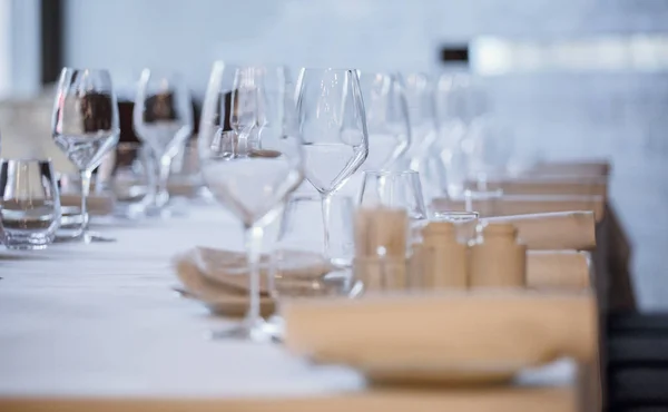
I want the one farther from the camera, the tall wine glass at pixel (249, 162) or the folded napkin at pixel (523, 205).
The folded napkin.
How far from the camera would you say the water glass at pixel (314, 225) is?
1.78 m.
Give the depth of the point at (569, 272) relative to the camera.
1.70 m.
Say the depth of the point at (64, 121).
2.31 m.
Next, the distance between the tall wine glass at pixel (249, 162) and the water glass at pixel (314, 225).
0.21 m.
